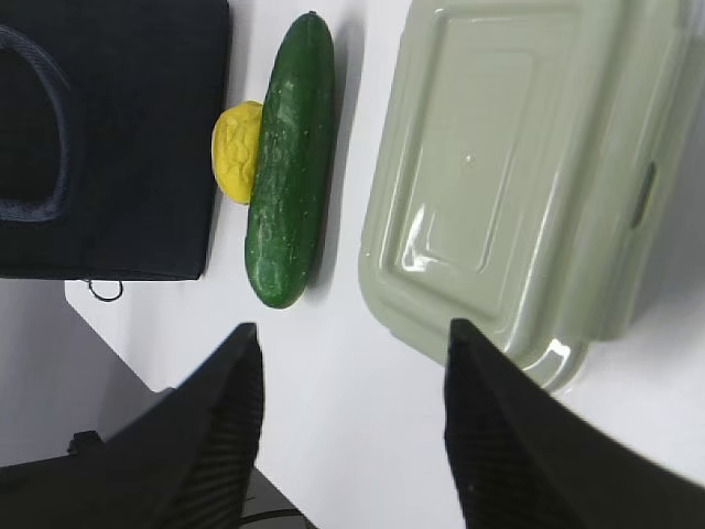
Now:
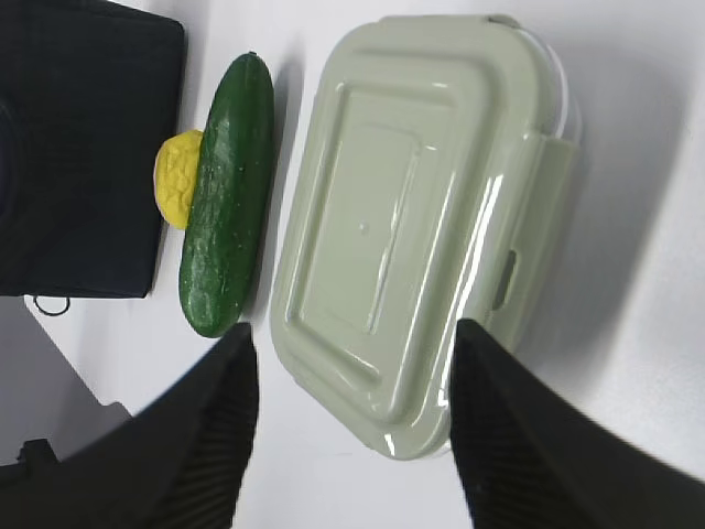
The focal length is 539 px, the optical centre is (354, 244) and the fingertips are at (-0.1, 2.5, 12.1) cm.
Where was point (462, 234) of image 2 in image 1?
[595, 151]
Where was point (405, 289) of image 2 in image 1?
[524, 218]
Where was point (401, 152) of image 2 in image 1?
[516, 73]
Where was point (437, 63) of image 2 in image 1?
out of view
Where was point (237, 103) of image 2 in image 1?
[300, 63]
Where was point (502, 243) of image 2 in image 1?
[641, 154]
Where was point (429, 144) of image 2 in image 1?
[549, 60]
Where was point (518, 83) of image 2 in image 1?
out of view
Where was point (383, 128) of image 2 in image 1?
[492, 51]
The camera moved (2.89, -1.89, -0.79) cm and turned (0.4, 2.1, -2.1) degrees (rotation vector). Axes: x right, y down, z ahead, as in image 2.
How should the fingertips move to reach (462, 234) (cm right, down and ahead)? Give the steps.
Match in image 1: (595, 151)
Lens distortion: small
Corrected for the turn = (595, 151) rotated by (-0.4, -2.1, 2.1) degrees = (575, 165)
Parallax in x = 575 − 462 = 113 px
Pixels from centre = 575 − 354 = 221 px
Depth = (focal length × move right − pixels from centre × move ahead) / parallax = (539 × 2.89 − 221 × (-0.79)) / 113 = (1557.71 − (-174.59)) / 113 = 1732.3 / 113 = 15.3 cm
Right of the camera = (x − centre x) × depth / focal length = (462 − 354) × 15.3 / 539 = 3.1 cm
Down from the camera = (y − centre y) × depth / focal length = (234 − 244) × 15.3 / 539 = -0.3 cm
From the fingertips = (right, down, depth) − fingertips = (3.1, -0.3, 15.3) − (-0.1, 2.5, 12.1) = (3.2, -2.8, 3.2) cm
Between the fingers? no
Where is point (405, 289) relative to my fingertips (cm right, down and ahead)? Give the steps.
Match in image 1: (524, 218)
Lens distortion: small
Corrected for the turn = (524, 218) rotated by (-0.4, -2.1, 2.1) degrees = (503, 228)
Parallax in x = 503 − 405 = 98 px
Pixels from centre = 503 − 354 = 149 px
Depth = (focal length × move right − pixels from centre × move ahead) / parallax = (539 × 2.89 − 149 × (-0.79)) / 98 = (1557.71 − (-117.71)) / 98 = 1675.42 / 98 = 17.1 cm
Right of the camera = (x − centre x) × depth / focal length = (405 − 354) × 17.1 / 539 = 1.6 cm
Down from the camera = (y − centre y) × depth / focal length = (289 − 244) × 17.1 / 539 = 1.4 cm
From the fingertips = (right, down, depth) − fingertips = (1.6, 1.4, 17.1) − (-0.1, 2.5, 12.1) = (1.7, -1.1, 5.0) cm
Between the fingers? no
